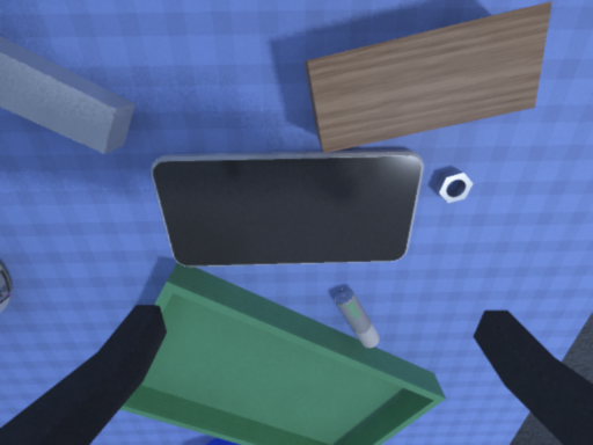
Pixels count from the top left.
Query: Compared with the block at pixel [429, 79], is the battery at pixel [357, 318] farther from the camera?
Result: Yes
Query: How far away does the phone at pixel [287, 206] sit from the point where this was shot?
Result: 16.9 centimetres
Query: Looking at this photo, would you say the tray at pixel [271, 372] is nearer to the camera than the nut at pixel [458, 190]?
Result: No
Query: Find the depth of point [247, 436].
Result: 26.5 centimetres
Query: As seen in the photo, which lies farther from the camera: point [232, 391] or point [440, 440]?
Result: Point [440, 440]
